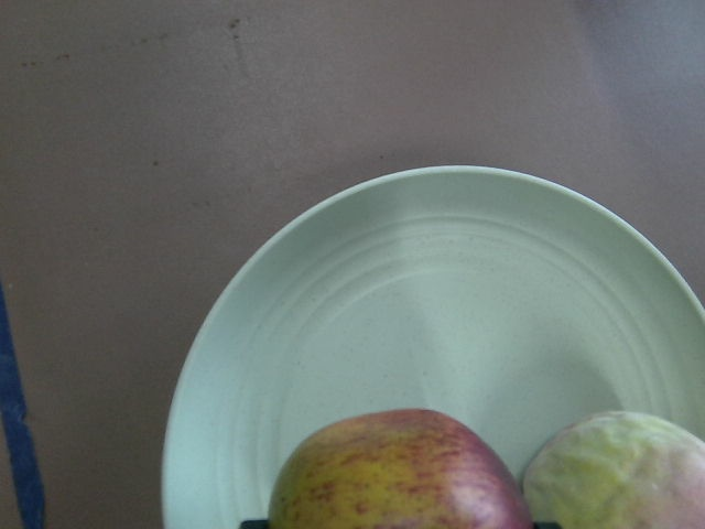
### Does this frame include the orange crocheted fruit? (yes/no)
No

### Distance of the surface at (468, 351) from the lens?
222 millimetres

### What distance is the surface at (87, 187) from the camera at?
219 millimetres

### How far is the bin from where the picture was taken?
Bin not visible

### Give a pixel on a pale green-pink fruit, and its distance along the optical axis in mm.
(617, 475), 166 millimetres

